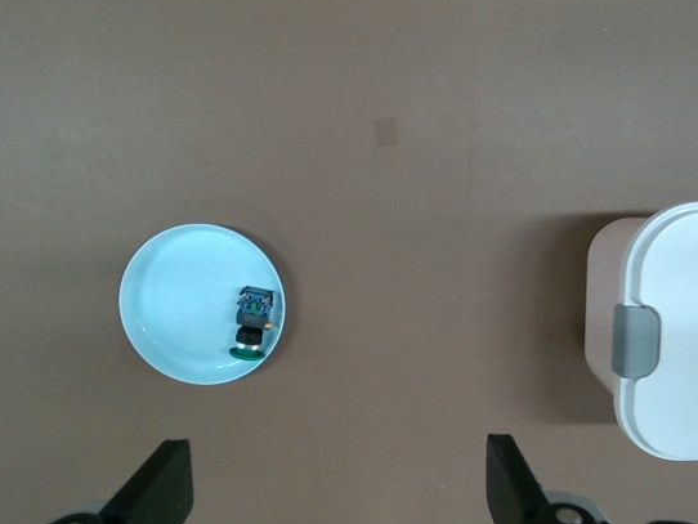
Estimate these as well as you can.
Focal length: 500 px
### How far from the camera would you say the point near (255,321) is (cm)? No need to be exact. Spell it out.
fifty-five centimetres

### How far is the point near (255,321) away from pixel (605,160) (cm)? No need to be exact. Spell it out.
forty-three centimetres

### the depth at pixel (605,160) (cm)? No need to be exact. Spell it out.
fifty-four centimetres

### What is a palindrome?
A palindrome is a word or phrase that reads the same forwards and backwards.

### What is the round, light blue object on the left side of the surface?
A plate.

### Estimate how far from the lens the blue plate near (170,316) is. I need it in cm. No need to be exact. Spell it out.
fifty-nine centimetres

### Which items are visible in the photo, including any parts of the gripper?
A plate, a small multicoloured object, a lidded container and two dark gripper fingers.

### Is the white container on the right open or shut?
Shut.

